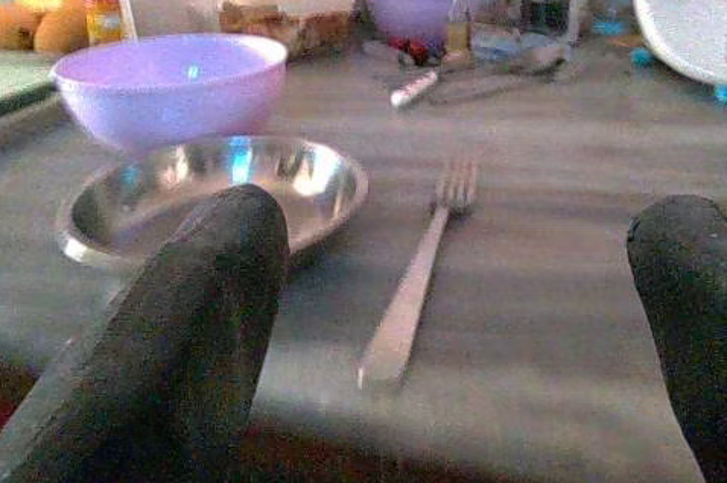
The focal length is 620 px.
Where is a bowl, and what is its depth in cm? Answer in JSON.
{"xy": [142, 94], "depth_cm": 34.4}
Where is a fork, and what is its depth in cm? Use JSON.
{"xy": [385, 359], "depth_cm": 22.8}
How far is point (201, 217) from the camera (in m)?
0.09
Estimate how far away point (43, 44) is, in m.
0.62
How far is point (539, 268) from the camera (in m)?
0.28
